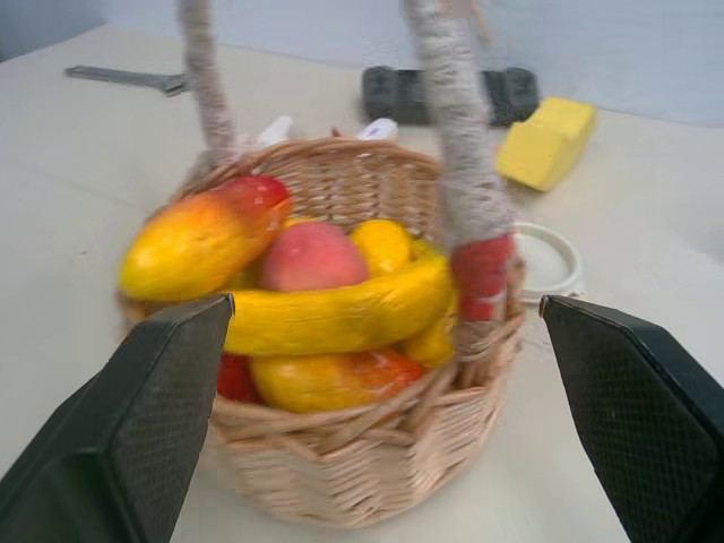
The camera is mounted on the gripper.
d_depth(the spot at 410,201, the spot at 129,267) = 13.2 cm
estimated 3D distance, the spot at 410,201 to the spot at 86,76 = 59.8 cm
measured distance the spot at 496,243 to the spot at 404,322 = 8.4 cm
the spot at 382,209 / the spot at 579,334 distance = 24.3 cm
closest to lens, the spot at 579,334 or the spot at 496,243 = the spot at 579,334
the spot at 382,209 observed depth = 32.1 cm
